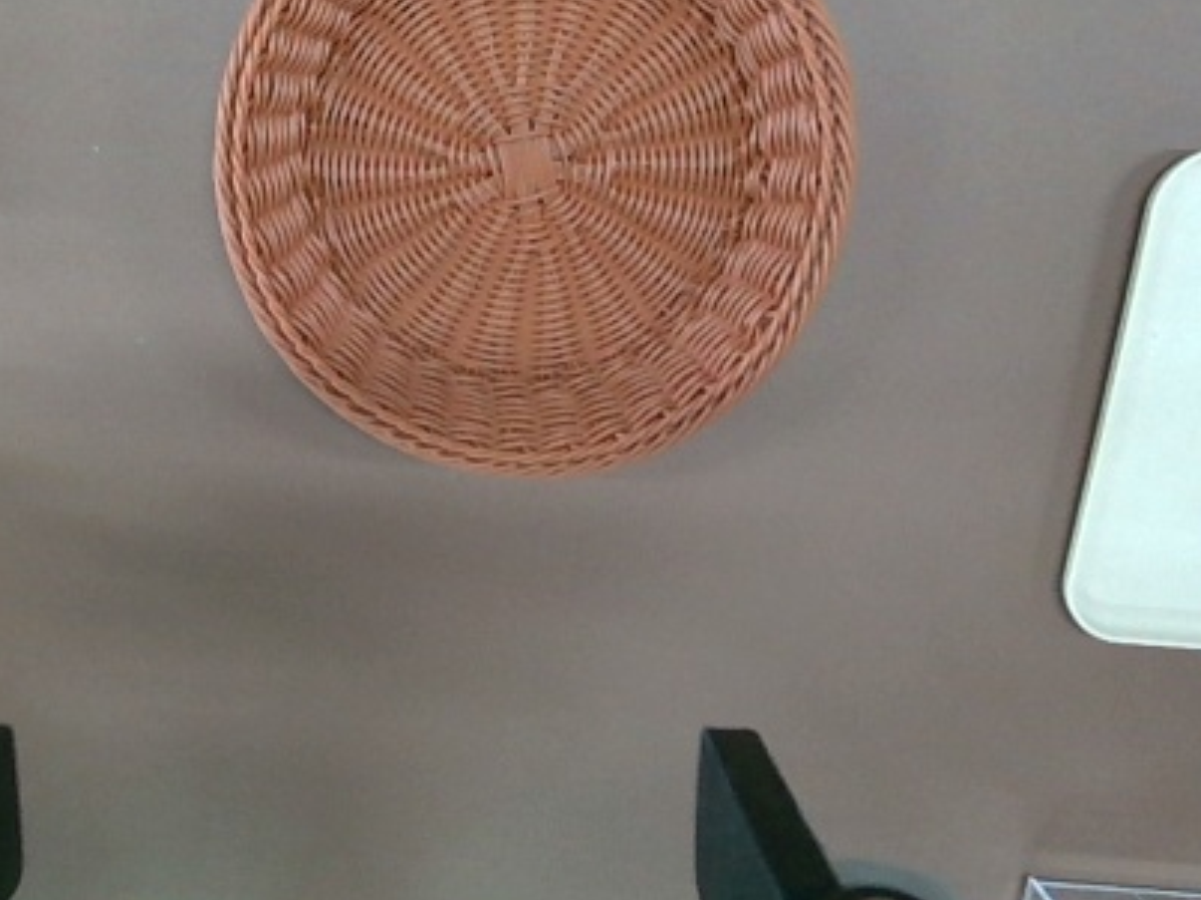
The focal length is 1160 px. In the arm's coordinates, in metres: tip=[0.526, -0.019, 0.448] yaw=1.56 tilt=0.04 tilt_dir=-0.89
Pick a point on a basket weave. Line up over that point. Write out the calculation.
Basket weave: at (536, 156)
Going straight down, the gripper lands at: (451, 313)
Offset right in the image ≈ 0.043 m
Offset up in the image ≈ 0.077 m
Image right, in the arm's axes = (cos(yaw), sin(yaw)) = (cos(1.56), sin(1.56)) = (0.011, 1.000)
Image up, in the arm's axes = (-sin(yaw), cos(yaw)) = (-1.000, 0.011)
Move = offset right × image right + offset up × image up = 0.043 × (0.011, 1.000) + 0.077 × (-1.000, 0.011) = (-0.077, 0.044) m
New position = tip + move = (0.526, -0.019) + (-0.077, 0.044) = (0.449, 0.025) m
Length of the move = √((-0.077)² + 0.044²) = 0.089 m
Already lined up (within 0.02 m)? 0.089 ≥ 0.02, so no
